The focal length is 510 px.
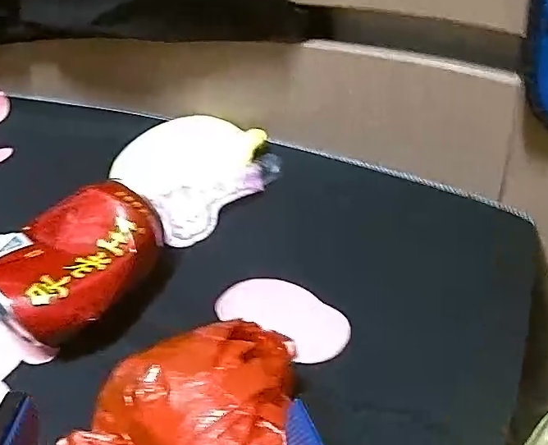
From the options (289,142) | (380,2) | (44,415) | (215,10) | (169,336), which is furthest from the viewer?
(289,142)

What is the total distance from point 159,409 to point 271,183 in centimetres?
23.0

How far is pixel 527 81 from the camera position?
270mm

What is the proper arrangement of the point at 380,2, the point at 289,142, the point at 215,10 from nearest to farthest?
the point at 380,2, the point at 215,10, the point at 289,142

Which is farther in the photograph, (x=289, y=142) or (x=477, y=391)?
(x=289, y=142)

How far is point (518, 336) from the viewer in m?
0.249

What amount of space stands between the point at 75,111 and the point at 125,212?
254mm

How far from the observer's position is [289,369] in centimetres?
18.2

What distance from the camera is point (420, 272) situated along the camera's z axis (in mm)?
288

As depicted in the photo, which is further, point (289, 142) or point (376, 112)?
point (289, 142)

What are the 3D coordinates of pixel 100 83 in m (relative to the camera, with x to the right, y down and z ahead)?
(-0.159, -0.135, 0.445)

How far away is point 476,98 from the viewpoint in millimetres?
304

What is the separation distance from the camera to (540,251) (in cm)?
33.2

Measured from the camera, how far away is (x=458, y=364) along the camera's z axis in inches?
9.28

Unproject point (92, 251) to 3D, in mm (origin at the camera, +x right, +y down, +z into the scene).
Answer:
(-97, 15, 258)

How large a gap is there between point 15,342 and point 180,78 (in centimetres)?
25.1

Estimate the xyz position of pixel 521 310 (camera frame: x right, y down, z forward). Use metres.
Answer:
(0.144, 0.046, 0.262)

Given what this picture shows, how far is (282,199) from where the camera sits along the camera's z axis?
13.72 inches

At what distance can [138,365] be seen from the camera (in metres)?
0.174

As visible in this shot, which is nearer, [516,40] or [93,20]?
[516,40]

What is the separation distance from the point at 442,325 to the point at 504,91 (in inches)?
5.99

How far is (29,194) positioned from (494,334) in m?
0.361

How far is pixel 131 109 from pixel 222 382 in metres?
0.346
